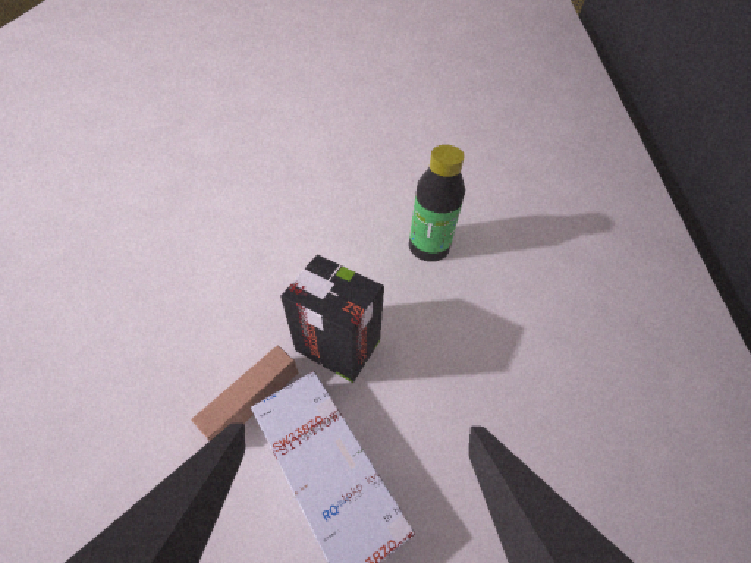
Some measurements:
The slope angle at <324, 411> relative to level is 0°.
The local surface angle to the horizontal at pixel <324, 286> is 0°.
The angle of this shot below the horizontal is 53°.
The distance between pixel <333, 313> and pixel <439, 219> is 0.160 meters.
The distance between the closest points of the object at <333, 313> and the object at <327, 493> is 0.017 meters.
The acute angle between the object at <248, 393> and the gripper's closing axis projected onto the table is 49°.
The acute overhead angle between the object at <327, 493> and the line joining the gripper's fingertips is 56°.
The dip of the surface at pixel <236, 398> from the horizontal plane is 1°.
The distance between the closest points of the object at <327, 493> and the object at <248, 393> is 0.006 meters.
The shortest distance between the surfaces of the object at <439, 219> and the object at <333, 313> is 0.113 meters.
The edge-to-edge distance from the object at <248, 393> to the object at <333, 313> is 0.013 meters.
